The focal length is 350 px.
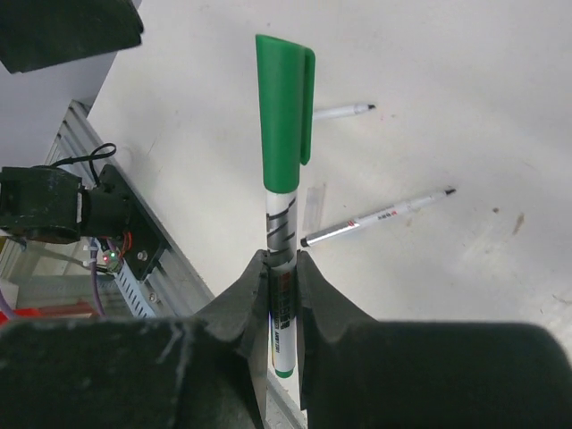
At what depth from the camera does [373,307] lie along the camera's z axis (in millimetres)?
281

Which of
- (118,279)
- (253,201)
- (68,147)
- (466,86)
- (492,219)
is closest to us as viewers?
(492,219)

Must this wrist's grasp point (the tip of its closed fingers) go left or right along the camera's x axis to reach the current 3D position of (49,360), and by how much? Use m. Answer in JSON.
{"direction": "left", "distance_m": 0.021}

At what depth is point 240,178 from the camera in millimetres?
379

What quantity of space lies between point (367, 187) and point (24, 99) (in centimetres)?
63.6

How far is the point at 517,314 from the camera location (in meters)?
0.226

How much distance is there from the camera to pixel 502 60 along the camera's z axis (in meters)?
0.250

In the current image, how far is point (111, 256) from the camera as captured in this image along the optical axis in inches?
19.76

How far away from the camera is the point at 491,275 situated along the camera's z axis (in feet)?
0.779

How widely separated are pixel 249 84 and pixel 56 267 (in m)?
0.486

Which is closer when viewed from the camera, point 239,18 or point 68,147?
point 239,18

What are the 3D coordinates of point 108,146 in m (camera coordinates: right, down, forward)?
(-0.284, -0.113, 0.550)

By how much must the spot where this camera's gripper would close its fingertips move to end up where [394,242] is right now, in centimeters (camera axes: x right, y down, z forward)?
(8.7, 0.3, 12.8)

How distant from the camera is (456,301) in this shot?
247mm

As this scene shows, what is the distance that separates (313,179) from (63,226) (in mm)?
286

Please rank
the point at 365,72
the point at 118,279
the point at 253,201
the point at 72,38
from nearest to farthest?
the point at 72,38 < the point at 365,72 < the point at 253,201 < the point at 118,279

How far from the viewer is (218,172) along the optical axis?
400 millimetres

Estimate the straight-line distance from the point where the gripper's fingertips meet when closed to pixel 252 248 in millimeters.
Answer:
212

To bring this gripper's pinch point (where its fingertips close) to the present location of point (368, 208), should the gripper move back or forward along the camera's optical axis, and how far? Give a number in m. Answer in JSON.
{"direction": "forward", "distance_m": 0.144}

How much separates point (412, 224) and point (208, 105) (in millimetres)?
286

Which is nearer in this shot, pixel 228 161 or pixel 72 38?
pixel 72 38

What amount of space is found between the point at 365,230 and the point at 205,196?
0.202 m

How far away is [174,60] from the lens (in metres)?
0.477

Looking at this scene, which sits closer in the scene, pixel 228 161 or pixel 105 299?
pixel 228 161

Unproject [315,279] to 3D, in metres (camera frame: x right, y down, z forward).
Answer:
(0.009, 0.019, 0.107)

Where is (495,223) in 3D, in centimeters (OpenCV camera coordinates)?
(14.5, 0.5, 24.0)

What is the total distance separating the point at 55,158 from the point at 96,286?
30.7cm
